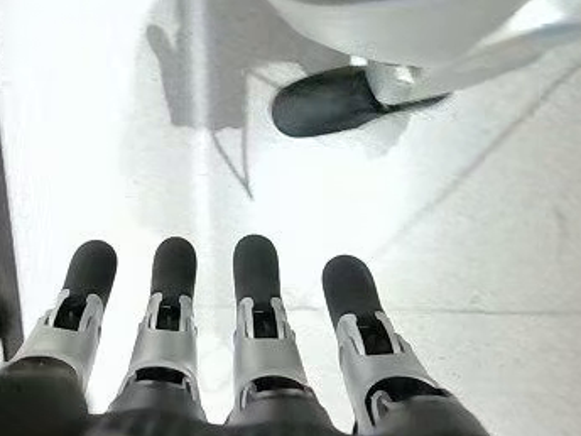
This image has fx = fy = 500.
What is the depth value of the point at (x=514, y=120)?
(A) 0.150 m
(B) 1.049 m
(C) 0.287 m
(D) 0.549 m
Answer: D
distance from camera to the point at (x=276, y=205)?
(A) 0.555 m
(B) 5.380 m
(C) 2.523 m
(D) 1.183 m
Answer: A
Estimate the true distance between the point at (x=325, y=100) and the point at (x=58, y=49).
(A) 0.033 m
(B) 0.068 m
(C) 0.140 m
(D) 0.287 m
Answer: D
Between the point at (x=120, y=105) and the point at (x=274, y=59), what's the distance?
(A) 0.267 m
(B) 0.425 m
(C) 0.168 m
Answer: C
